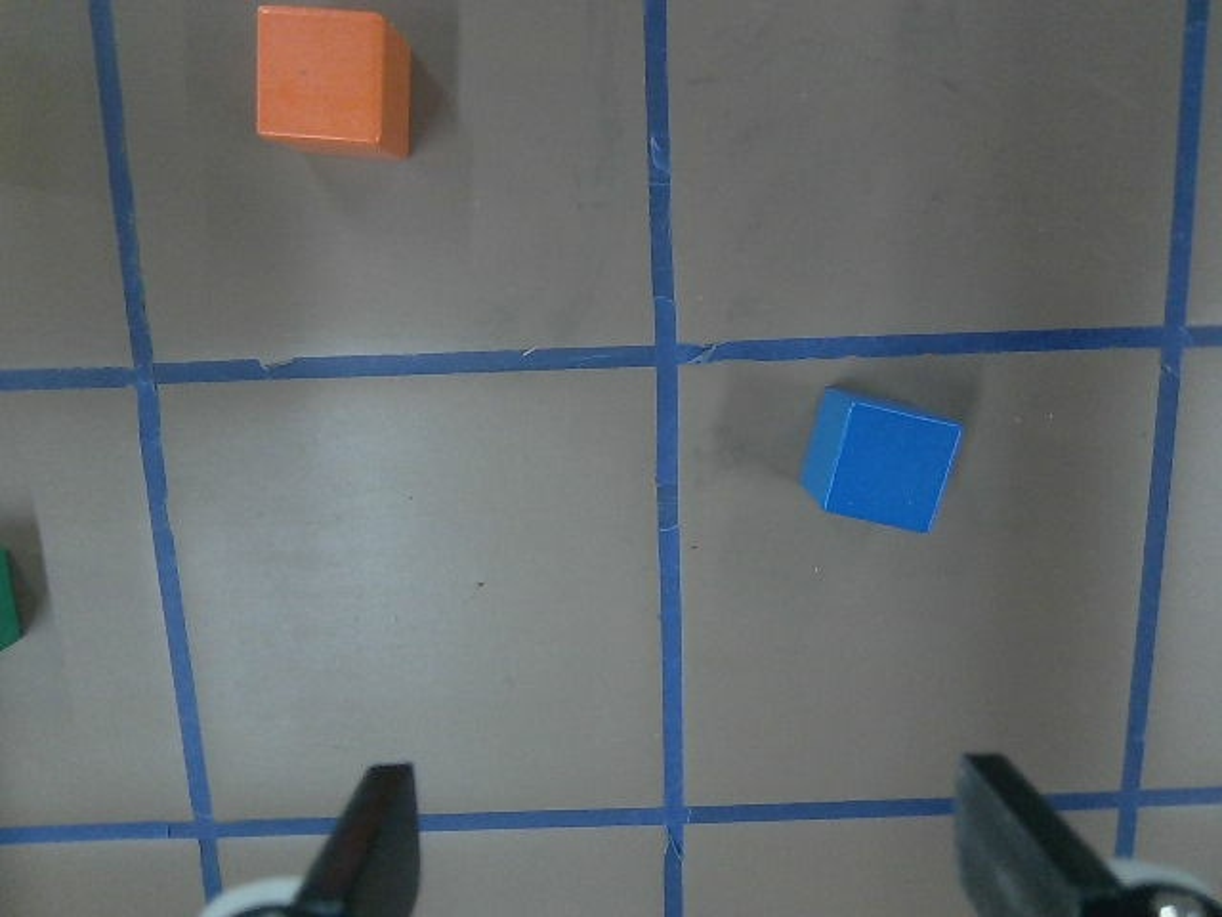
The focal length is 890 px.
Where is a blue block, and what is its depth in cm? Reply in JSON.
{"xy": [881, 457], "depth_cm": 37.4}
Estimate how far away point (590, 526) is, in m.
0.430
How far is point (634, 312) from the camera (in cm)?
41.0
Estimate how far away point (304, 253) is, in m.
0.405
